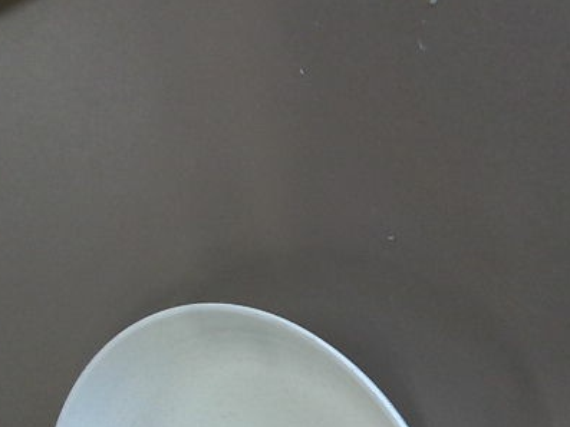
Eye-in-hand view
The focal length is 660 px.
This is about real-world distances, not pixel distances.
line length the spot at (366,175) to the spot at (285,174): 4 centimeters
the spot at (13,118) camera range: 40 centimeters
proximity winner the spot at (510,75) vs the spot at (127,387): the spot at (510,75)
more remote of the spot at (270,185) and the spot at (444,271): the spot at (270,185)
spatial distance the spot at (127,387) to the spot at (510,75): 23 centimeters
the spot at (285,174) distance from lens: 31 centimeters
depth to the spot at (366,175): 29 centimeters
